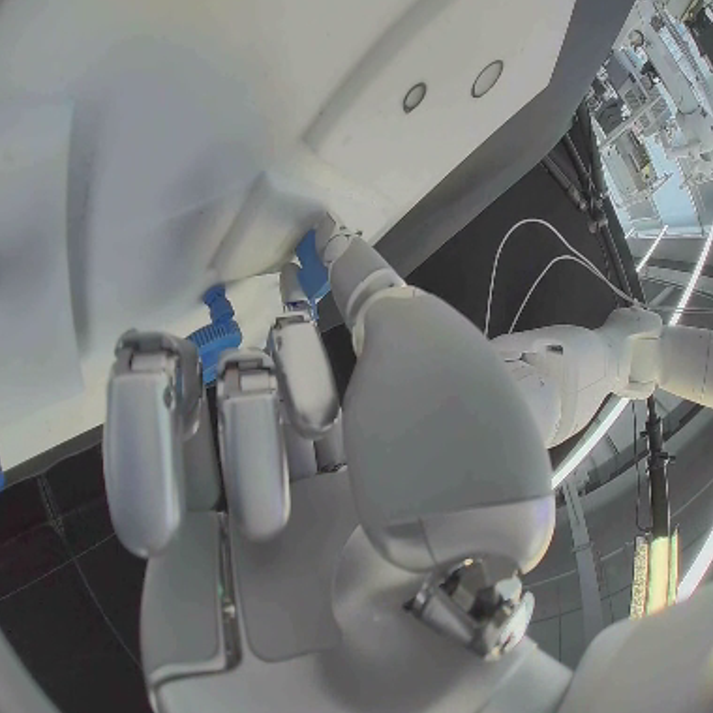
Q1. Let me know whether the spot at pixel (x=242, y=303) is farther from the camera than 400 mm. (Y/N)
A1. N

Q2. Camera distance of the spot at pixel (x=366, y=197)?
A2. About 136 mm from the camera.

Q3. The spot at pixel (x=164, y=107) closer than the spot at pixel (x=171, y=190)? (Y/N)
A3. Y

